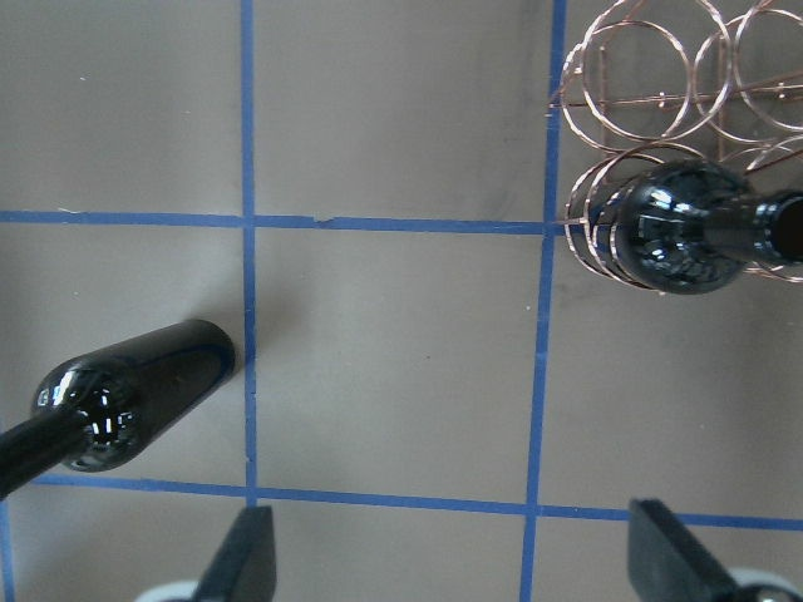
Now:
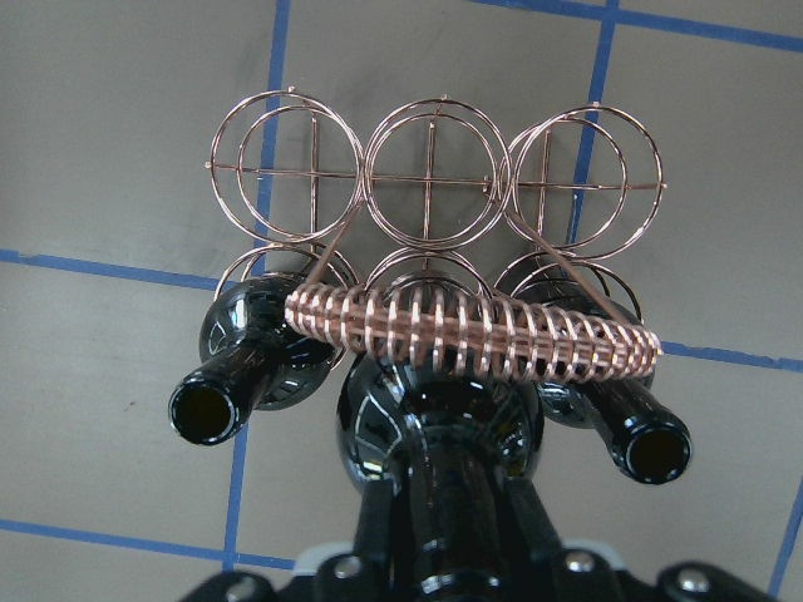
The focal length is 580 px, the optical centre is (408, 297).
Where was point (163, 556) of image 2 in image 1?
[460, 514]
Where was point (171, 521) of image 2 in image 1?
[467, 476]
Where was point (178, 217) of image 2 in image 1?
[468, 164]
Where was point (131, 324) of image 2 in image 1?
[423, 277]
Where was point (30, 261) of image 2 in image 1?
[324, 225]
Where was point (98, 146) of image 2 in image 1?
[387, 103]
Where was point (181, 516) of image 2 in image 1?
[478, 470]
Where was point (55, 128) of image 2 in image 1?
[346, 91]
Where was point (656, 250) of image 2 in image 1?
out of view
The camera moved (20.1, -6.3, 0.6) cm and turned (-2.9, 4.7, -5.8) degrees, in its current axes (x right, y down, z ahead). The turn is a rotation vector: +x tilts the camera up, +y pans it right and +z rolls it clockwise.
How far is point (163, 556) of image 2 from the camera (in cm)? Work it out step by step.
Match in image 1: (460, 514)
Lens distortion: small
Corrected for the turn = (460, 514) rotated by (2.9, -4.7, 5.8) degrees = (392, 482)
Parallax in x = 392 - 163 = 229 px
Pixels from centre = 392 - 408 = -16 px
Depth = (focal length · move right - pixels from centre · move ahead) / parallax = (580 · 20.1 - (-16) · 0.6) / 229 = (11658 - (-9.6)) / 229 = 11667.6 / 229 = 51.0 cm
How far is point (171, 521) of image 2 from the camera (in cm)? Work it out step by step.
Match in image 1: (467, 476)
Lens distortion: small
Corrected for the turn = (467, 476) rotated by (2.9, -4.7, 5.8) degrees = (402, 446)
Parallax in x = 402 - 171 = 231 px
Pixels from centre = 402 - 408 = -6 px
Depth = (focal length · move right - pixels from centre · move ahead) / parallax = (580 · 20.1 - (-6) · 0.6) / 231 = (11658 - (-3.6)) / 231 = 11661.6 / 231 = 50.5 cm
